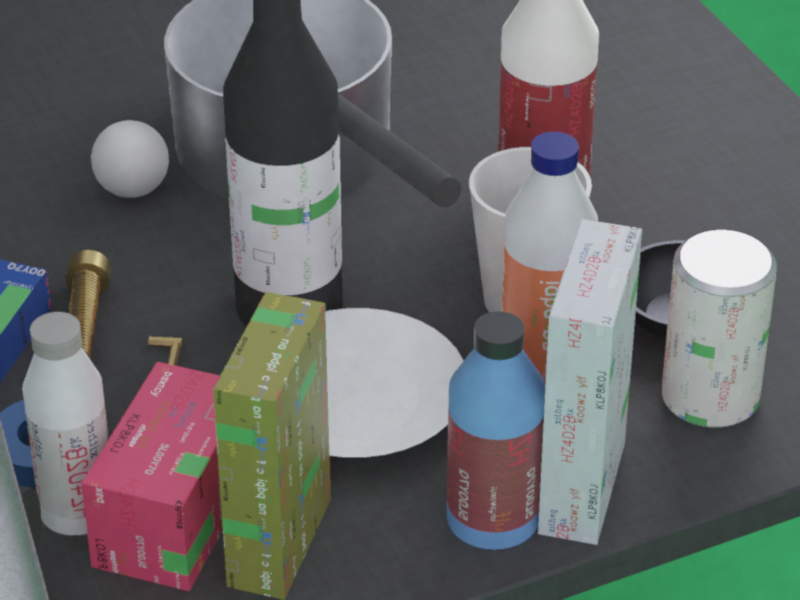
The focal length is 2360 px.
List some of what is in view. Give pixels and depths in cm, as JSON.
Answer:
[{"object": "ball", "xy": [129, 159], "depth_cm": 173.1}, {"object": "box", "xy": [273, 443], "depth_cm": 137.1}]

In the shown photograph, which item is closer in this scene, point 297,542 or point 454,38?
point 297,542

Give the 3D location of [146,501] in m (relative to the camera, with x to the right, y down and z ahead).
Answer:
(-0.153, 0.121, 1.421)

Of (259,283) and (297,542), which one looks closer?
(297,542)

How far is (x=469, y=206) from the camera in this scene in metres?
1.76

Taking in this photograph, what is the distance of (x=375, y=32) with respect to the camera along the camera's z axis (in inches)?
71.10

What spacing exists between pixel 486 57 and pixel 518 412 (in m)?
0.56

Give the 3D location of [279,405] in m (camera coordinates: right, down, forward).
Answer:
(-0.069, 0.061, 1.360)

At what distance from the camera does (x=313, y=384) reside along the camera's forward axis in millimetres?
1426

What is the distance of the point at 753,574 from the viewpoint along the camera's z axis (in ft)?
7.83

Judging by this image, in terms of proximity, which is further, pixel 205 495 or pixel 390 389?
pixel 390 389

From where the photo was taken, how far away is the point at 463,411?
4.677 ft

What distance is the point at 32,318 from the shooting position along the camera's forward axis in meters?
1.64

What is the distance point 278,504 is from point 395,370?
0.23m

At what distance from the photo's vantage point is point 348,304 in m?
1.67

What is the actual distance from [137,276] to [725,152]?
1.523ft

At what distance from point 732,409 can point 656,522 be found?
10.4cm

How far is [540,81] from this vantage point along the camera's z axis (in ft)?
5.44
